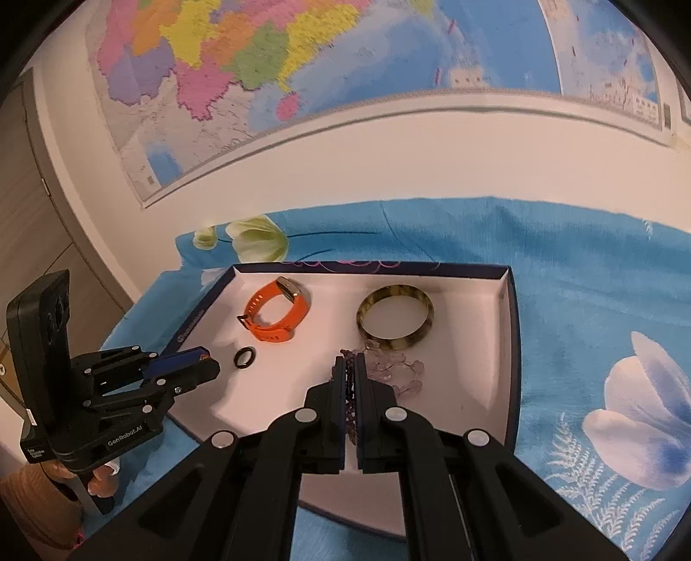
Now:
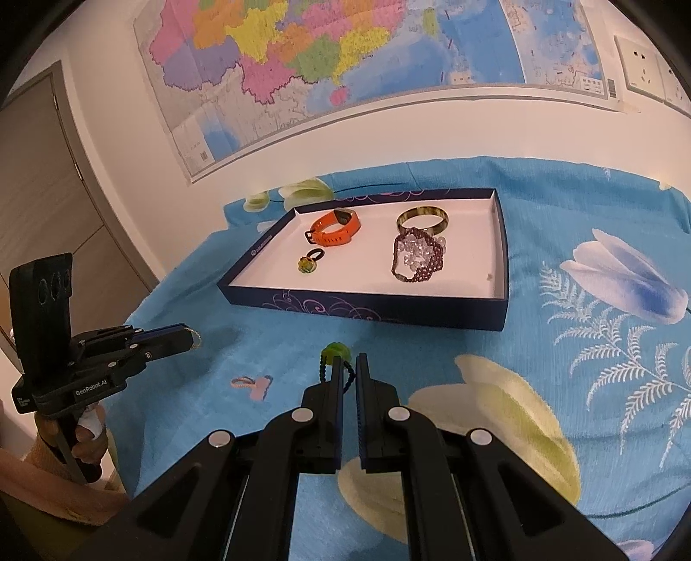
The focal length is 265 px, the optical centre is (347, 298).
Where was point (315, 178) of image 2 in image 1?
[264, 217]
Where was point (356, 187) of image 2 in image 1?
[313, 232]
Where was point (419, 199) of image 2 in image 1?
[393, 272]
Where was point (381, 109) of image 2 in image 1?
[345, 125]
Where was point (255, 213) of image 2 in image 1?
[205, 251]
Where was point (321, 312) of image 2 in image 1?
hidden
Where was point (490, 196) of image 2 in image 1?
[501, 278]
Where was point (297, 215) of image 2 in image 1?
[237, 274]
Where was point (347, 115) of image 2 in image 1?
[299, 133]
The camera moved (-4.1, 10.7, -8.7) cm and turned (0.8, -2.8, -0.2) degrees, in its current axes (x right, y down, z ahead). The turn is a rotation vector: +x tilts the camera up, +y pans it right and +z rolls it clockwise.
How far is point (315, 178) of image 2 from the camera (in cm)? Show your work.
Match in image 1: (264, 217)
Lens distortion: too large to triangulate
Depth by eye ≈ 44.6 cm
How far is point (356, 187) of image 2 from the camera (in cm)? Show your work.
Match in image 1: (313, 232)
Lens distortion: too large to triangulate
Depth by eye ≈ 41.0 cm
